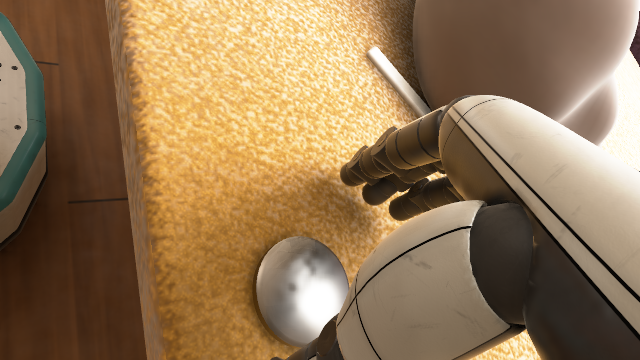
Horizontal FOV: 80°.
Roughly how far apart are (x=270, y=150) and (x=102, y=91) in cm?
91.1

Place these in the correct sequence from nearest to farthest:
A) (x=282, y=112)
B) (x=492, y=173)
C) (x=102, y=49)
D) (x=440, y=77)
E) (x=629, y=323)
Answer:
(x=629, y=323), (x=492, y=173), (x=282, y=112), (x=440, y=77), (x=102, y=49)

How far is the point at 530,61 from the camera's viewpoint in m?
0.336

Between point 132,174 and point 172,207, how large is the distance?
43 mm

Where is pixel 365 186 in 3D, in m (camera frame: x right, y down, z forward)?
(0.034, 0.005, 0.287)

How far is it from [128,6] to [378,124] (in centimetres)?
22.3

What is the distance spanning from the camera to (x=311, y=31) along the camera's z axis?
1.182 feet

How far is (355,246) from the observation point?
28.8 cm

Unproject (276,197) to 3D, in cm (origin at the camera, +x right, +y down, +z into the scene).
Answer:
(-3.1, 1.2, 26.7)

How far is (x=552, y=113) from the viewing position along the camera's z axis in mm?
342

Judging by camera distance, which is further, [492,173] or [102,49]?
[102,49]

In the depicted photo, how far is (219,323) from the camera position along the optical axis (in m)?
0.213

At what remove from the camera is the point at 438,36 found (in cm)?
38.4

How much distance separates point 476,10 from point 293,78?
0.638 ft

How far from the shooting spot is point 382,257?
0.371ft

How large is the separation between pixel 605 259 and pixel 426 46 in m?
0.361

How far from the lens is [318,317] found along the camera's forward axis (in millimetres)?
239

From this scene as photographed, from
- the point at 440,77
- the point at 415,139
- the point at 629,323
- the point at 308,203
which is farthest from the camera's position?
the point at 440,77

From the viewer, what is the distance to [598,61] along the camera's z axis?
0.331 metres

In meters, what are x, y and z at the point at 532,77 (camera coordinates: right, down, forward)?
(0.188, -0.091, 0.335)

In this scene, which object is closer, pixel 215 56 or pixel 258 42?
pixel 215 56

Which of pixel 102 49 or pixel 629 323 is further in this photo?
pixel 102 49

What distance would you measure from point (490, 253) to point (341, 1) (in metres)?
0.379
